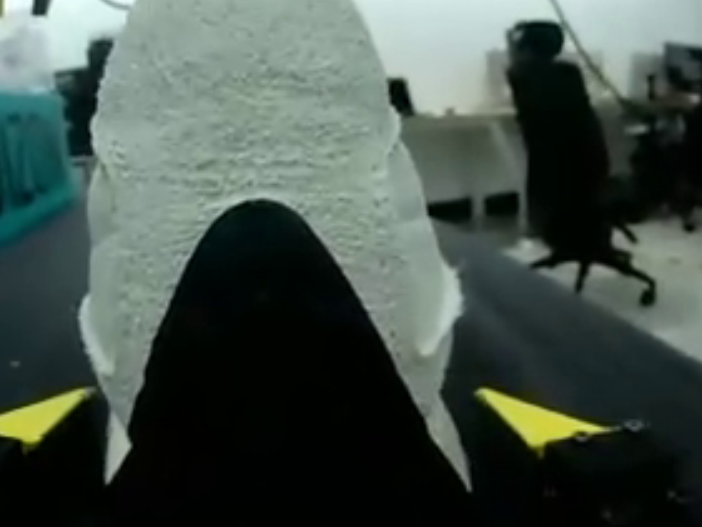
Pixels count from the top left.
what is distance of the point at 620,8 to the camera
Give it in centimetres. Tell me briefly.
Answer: The point at 620,8 lies at roughly 335.7 centimetres from the camera.
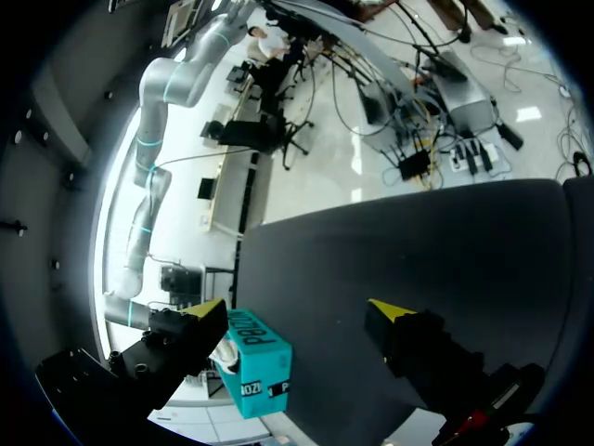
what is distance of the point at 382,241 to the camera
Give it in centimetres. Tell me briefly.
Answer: The point at 382,241 lies at roughly 34.0 centimetres from the camera.
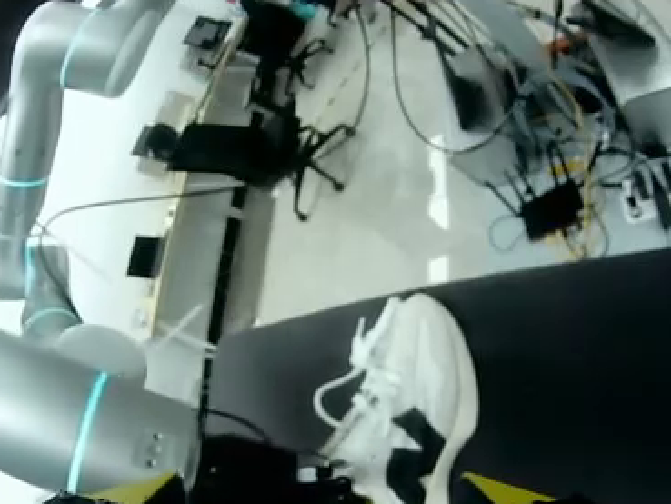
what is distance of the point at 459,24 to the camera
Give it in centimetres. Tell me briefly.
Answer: The point at 459,24 lies at roughly 166.0 centimetres from the camera.
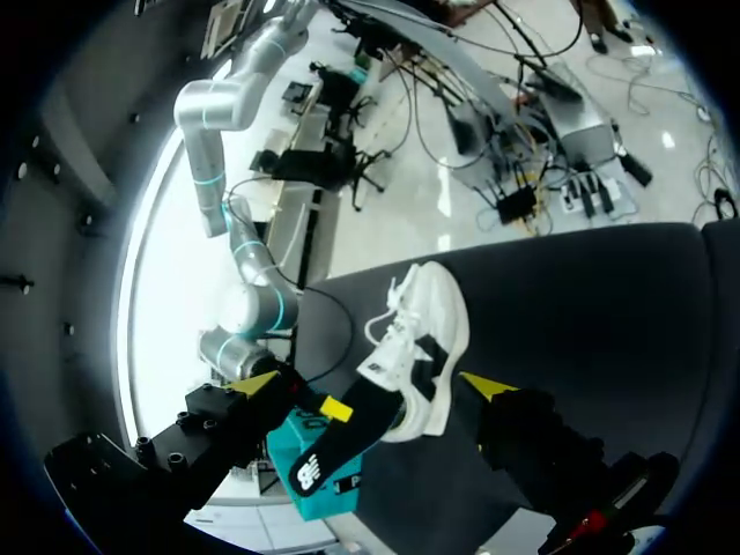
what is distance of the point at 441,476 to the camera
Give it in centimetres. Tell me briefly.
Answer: The point at 441,476 lies at roughly 30.7 centimetres from the camera.
